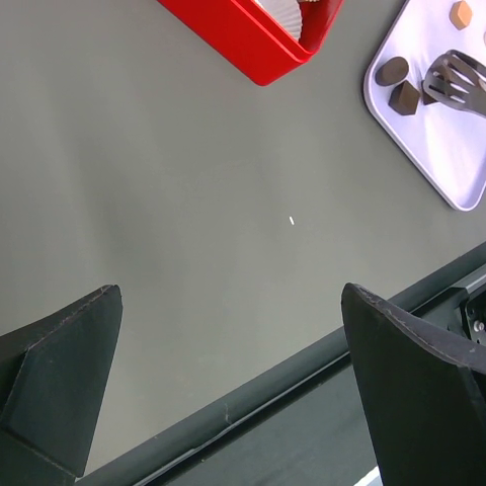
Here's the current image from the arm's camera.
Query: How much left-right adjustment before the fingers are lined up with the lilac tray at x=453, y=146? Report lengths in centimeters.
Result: right: 26.5 centimetres
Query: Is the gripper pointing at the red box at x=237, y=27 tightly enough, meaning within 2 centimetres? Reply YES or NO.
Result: YES
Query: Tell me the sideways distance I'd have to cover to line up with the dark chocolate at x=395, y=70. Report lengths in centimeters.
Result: right: 16.4 centimetres
